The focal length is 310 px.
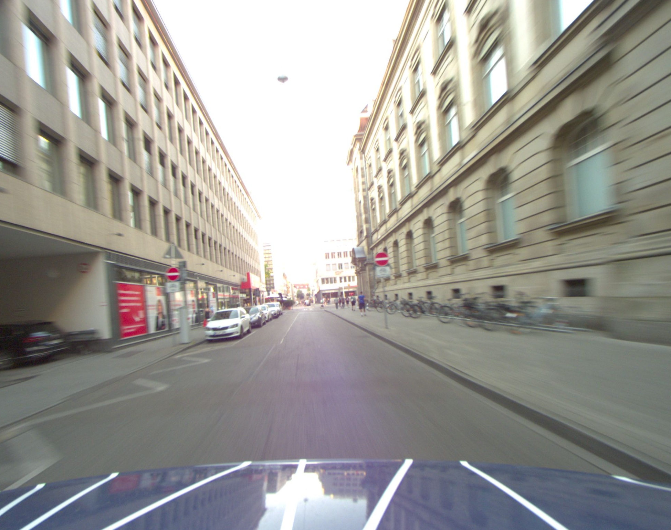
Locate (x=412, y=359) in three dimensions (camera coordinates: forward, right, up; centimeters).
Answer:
(773, 185, -236)

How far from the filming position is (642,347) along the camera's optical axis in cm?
669

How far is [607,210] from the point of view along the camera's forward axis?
9.19m

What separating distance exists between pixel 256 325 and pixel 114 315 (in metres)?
8.84

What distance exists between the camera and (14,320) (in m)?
10.8

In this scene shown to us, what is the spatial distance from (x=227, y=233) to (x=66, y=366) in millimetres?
24625

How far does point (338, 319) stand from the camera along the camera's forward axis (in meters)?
24.4

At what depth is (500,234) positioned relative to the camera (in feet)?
44.2

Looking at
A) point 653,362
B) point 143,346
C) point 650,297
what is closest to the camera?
point 653,362

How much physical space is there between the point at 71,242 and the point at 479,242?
15.5 m

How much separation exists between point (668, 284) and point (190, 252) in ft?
72.5

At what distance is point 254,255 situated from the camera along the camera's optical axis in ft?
167

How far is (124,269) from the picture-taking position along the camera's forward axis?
12.6m

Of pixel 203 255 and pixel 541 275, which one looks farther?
pixel 203 255

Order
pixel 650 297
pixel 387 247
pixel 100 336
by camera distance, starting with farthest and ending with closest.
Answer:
pixel 387 247
pixel 100 336
pixel 650 297

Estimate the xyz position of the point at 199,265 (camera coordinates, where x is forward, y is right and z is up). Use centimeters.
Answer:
(2252, -1019, -8)

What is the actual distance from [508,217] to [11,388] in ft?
55.7

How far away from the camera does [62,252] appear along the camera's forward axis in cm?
1052

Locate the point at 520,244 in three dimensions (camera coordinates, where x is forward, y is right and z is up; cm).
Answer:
(1161, 622, 59)

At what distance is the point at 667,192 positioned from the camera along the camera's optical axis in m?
6.69

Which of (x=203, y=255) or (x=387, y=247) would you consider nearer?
(x=203, y=255)

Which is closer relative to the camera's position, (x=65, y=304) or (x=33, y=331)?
(x=33, y=331)

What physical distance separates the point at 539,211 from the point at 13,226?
50.1 feet
